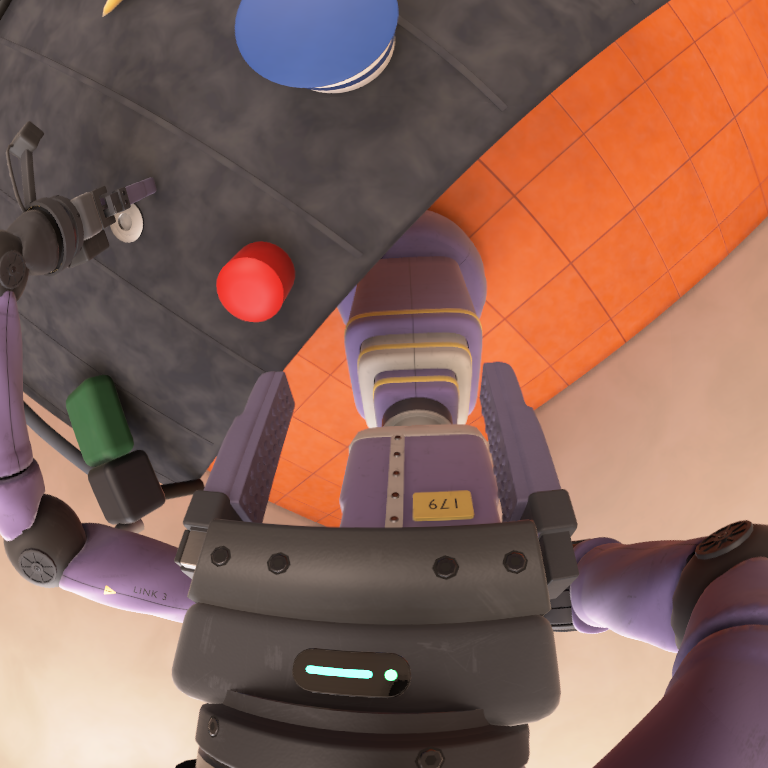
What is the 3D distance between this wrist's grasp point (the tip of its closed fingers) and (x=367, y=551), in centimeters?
7.3

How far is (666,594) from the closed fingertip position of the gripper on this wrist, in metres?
0.203

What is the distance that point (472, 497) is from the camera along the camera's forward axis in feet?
1.259

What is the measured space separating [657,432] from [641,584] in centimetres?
106.7

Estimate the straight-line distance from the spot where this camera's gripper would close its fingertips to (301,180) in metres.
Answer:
0.265

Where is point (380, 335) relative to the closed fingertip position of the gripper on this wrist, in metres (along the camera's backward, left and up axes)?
(-0.526, 0.006, 0.087)

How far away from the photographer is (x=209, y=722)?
3.4 cm

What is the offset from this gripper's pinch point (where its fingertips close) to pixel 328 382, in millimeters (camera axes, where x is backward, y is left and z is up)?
(-1278, 214, 6)

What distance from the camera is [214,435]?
1.770 ft

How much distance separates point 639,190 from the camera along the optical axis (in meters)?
0.846

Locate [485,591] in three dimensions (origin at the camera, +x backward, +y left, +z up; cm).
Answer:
(-5.6, -1.8, -3.6)

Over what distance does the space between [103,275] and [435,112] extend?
424 millimetres

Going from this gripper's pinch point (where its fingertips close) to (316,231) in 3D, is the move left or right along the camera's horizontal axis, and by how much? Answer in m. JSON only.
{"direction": "left", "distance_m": 0.066}

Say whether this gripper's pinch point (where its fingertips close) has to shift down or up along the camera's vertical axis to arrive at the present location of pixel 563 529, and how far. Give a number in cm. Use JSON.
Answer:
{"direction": "down", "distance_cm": 3.3}

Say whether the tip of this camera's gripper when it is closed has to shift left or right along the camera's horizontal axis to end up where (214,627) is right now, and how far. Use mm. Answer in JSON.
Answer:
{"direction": "left", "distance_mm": 31}

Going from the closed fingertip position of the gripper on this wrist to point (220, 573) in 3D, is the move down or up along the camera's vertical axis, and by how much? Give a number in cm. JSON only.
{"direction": "down", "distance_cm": 3.7}

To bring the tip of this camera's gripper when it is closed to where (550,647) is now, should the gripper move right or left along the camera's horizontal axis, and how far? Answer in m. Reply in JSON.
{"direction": "right", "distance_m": 0.028}

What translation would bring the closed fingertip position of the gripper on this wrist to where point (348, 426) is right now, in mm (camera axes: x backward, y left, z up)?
(-1436, 152, -183)

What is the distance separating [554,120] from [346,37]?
3.073ft

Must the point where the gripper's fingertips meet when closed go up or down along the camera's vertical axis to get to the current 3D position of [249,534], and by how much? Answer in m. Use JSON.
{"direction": "down", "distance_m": 0.031}
